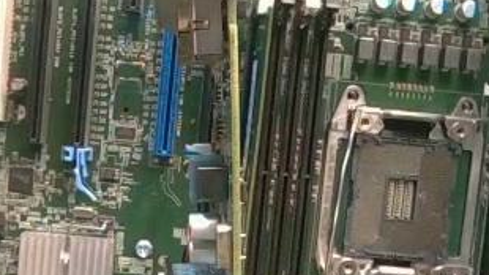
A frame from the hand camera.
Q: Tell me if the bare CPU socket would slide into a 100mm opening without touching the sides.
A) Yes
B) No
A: A) Yes
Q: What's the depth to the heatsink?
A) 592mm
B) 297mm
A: B) 297mm
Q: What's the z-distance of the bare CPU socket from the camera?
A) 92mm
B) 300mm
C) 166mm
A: B) 300mm
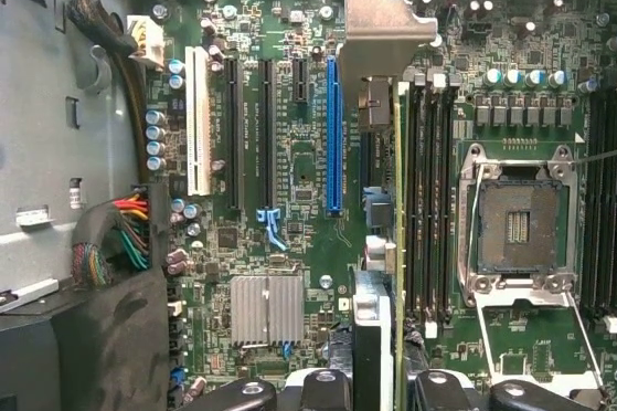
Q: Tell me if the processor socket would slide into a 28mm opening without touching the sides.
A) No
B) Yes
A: A) No
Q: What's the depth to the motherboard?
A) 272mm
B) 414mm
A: A) 272mm
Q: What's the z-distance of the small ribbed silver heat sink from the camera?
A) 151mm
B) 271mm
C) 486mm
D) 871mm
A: B) 271mm
